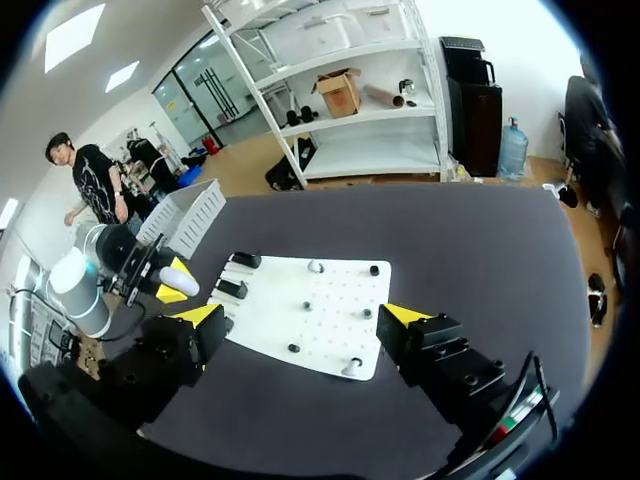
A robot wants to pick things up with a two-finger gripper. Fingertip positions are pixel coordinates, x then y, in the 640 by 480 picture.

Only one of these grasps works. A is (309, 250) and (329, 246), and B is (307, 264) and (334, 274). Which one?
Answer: B

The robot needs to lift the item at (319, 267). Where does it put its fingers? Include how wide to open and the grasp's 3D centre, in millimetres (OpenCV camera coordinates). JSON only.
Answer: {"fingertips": [[305, 270], [332, 274]], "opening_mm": 44, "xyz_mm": [16, 56, 299]}

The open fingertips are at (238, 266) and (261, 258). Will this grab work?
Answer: No

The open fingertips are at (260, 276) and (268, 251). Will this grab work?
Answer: No

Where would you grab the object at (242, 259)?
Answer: [[244, 272], [252, 253]]

